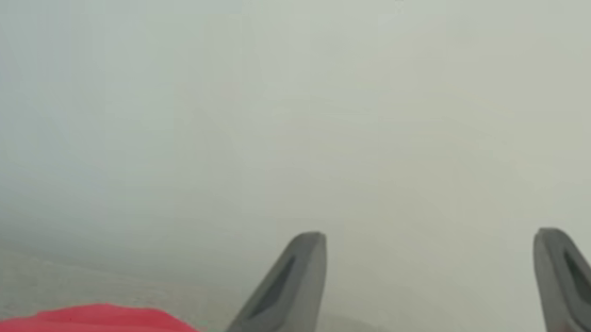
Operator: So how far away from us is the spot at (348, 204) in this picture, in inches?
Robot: 18.2
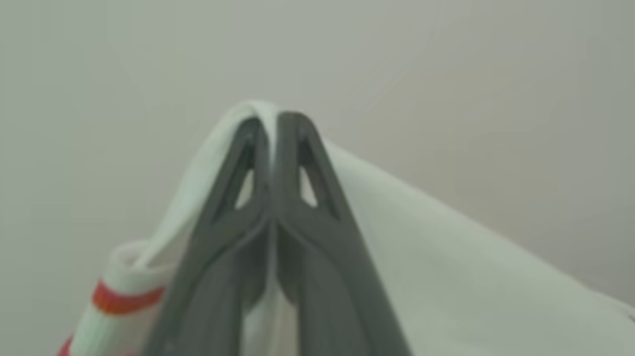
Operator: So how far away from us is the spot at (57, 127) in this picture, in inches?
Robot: 12.8
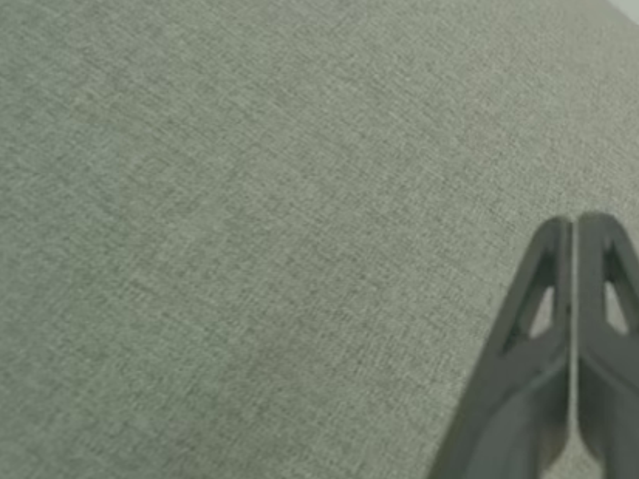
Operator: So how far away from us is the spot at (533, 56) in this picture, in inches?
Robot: 12.3
